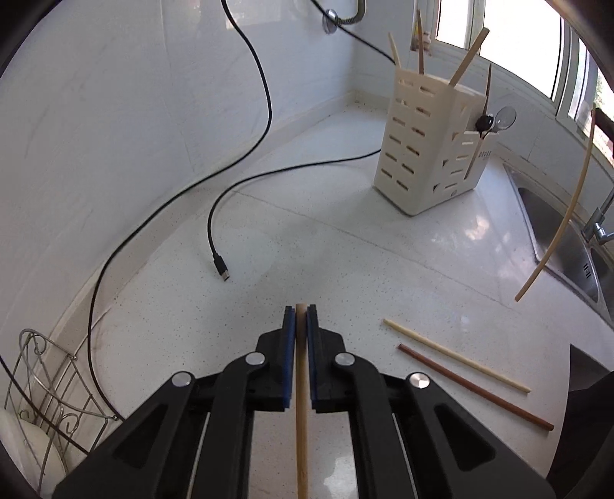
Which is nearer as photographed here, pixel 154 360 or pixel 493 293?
pixel 154 360

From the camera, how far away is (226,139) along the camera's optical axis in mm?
280

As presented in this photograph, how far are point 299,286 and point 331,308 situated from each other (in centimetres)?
3.6

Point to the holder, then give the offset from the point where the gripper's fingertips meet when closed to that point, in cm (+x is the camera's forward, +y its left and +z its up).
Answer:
[426,146], offset (6.8, -12.7, 14.9)

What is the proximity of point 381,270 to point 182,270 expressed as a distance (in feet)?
0.666

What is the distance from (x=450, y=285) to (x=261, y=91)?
0.360 meters

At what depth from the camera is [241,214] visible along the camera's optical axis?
0.271 metres

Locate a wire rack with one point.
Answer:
(50,384)

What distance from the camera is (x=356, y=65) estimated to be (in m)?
0.512

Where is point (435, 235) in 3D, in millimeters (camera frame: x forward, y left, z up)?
(255, -161, 27)

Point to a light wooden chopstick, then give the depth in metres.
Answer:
(302, 403), 0.109 metres

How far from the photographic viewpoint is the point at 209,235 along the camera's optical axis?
0.772 ft

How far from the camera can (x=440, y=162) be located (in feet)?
0.693

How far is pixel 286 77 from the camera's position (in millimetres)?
313

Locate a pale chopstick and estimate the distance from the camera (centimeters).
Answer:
[458, 357], 16.3 centimeters

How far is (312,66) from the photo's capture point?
35.3cm

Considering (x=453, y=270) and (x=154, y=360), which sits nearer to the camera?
(x=154, y=360)

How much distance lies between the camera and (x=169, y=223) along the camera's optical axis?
243mm

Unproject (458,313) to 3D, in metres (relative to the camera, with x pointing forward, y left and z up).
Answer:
(0.192, -0.154, -0.055)

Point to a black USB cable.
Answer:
(220,263)

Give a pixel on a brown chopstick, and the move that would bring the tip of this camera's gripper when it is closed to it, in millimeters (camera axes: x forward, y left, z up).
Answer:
(476, 388), offset (12, -154, -81)

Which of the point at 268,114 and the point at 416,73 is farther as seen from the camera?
the point at 268,114

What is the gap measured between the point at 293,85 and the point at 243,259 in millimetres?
333
